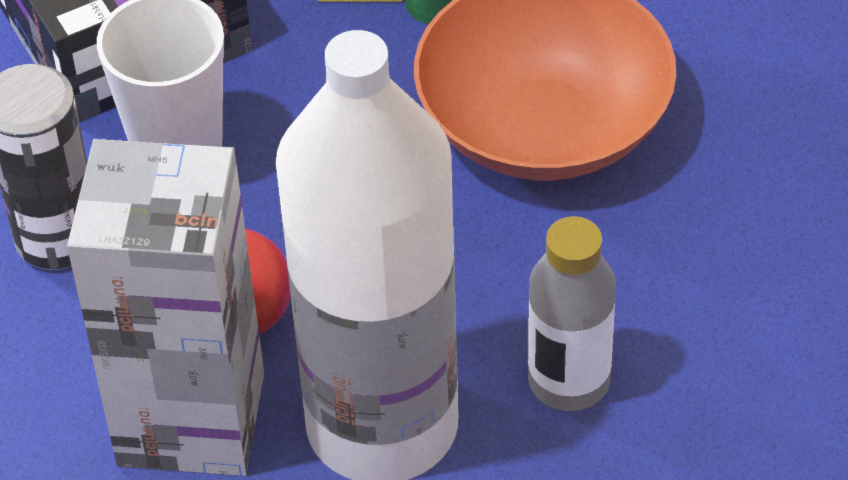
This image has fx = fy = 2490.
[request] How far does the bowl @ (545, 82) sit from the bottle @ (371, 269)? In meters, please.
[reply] Just about 0.37 meters.
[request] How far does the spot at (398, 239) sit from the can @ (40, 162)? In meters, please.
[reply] Just about 0.28 meters.
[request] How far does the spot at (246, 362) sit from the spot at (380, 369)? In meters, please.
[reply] Just about 0.10 meters.
